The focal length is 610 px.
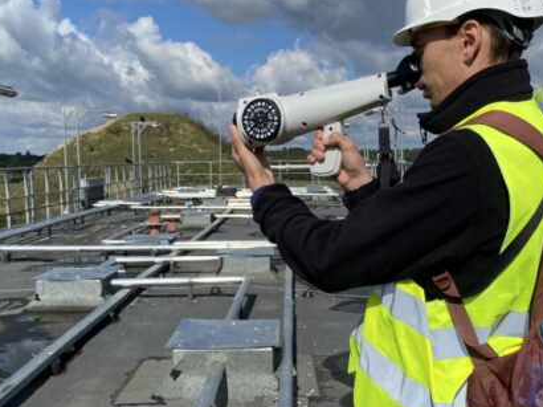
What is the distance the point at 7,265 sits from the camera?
8987 millimetres

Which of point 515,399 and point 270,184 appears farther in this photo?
point 270,184

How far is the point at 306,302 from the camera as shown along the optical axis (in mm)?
6527

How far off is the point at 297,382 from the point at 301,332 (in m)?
1.22

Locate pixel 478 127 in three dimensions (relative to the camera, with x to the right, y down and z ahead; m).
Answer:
(0.43, -0.16, 1.25)

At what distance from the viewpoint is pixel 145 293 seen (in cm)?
692

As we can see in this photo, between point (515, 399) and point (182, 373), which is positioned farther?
point (182, 373)

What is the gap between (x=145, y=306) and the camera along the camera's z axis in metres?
6.39

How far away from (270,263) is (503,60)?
6.73m

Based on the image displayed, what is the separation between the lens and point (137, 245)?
27.0 feet

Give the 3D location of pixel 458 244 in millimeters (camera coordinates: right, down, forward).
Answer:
(384, 84, 1228)

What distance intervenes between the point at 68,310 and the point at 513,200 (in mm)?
5774

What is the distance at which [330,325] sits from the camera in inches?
225

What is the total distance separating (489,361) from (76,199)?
1638cm

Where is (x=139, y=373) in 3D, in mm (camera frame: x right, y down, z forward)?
(-947, 1226, 4514)

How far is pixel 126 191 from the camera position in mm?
21431

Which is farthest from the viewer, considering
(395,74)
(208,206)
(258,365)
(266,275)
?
(208,206)

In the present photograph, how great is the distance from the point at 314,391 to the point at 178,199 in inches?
600

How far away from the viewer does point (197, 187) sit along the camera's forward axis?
21.8m

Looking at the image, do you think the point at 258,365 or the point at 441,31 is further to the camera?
the point at 258,365

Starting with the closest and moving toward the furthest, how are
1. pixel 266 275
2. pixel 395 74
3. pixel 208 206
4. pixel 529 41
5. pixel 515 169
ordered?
pixel 515 169
pixel 529 41
pixel 395 74
pixel 266 275
pixel 208 206

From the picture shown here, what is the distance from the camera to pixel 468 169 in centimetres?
118
